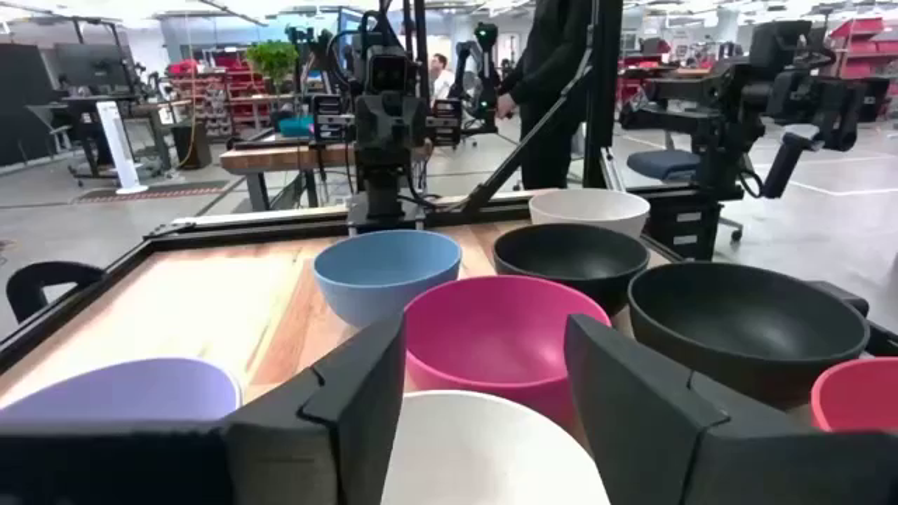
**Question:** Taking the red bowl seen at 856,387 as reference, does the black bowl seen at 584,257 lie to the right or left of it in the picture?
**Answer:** left

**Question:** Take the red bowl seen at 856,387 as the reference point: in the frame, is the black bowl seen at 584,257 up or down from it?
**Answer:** up

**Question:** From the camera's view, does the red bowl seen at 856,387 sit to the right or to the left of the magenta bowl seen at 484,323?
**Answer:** right

